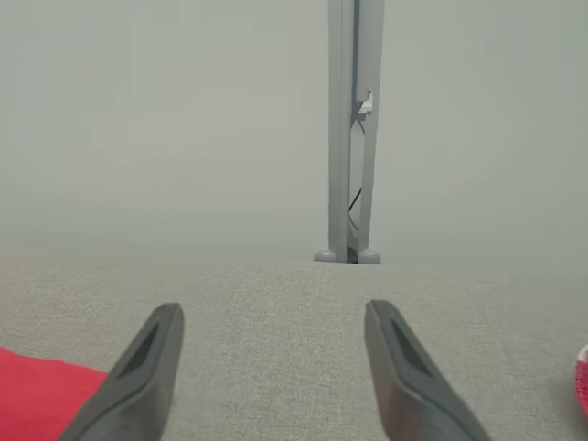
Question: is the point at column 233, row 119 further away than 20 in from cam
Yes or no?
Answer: yes

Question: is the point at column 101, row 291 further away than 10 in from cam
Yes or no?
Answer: yes

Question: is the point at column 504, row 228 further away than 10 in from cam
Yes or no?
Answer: yes

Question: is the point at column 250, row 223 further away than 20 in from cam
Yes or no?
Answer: yes

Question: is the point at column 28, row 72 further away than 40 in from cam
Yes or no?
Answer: no

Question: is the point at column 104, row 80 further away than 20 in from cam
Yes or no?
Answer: yes

